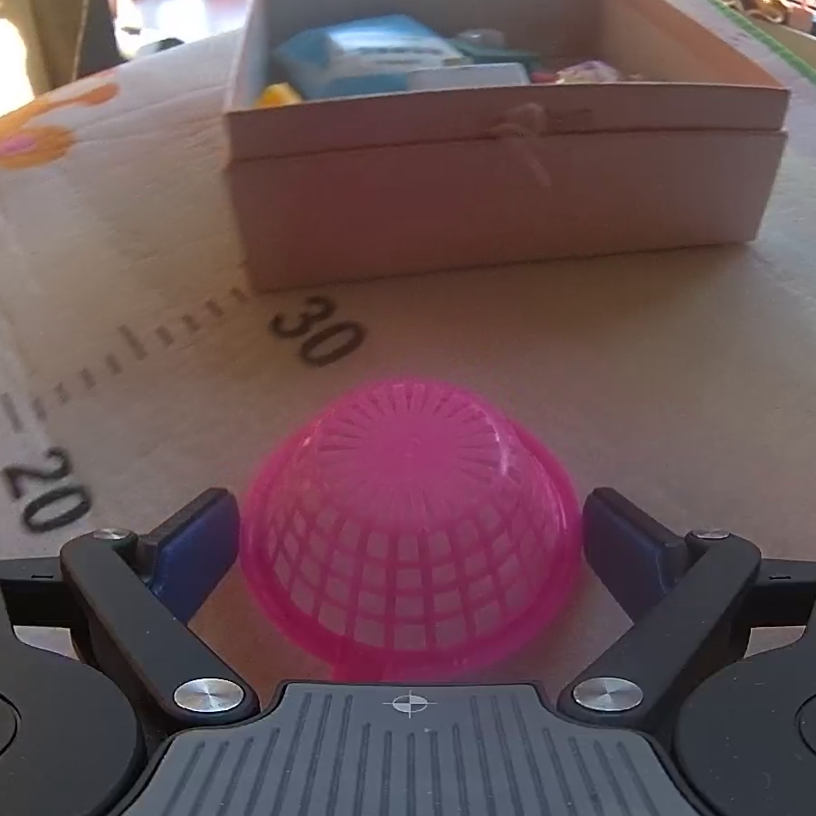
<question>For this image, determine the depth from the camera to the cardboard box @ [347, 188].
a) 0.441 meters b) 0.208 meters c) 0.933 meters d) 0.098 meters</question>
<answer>b) 0.208 meters</answer>
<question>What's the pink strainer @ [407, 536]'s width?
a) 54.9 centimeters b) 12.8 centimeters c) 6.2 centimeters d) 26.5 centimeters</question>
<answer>c) 6.2 centimeters</answer>
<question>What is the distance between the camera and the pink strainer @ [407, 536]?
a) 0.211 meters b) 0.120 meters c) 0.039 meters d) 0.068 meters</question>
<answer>b) 0.120 meters</answer>
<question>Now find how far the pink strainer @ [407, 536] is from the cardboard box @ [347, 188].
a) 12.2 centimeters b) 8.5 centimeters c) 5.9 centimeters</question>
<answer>a) 12.2 centimeters</answer>
